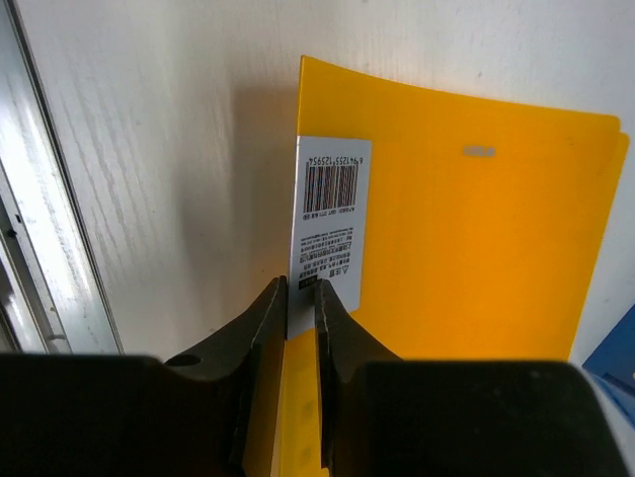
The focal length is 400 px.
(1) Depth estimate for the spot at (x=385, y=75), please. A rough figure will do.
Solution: 186 millimetres or so.
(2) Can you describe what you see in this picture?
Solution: A flat yellow-orange item, like a notebook or folder, with a white barcode sticker lies on a pale surface, with two black gripper fingers over it.
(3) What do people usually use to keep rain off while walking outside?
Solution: An umbrella or raincoat
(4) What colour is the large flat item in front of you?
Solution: Yellow-orange
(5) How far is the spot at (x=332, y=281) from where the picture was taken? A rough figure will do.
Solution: About 156 millimetres.
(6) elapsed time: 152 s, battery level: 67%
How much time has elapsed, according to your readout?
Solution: 152 seconds
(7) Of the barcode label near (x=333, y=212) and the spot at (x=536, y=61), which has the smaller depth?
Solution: Closer: the barcode label near (x=333, y=212)
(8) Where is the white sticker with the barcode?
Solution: It is on the yellow-orange flat item, along its left edge.
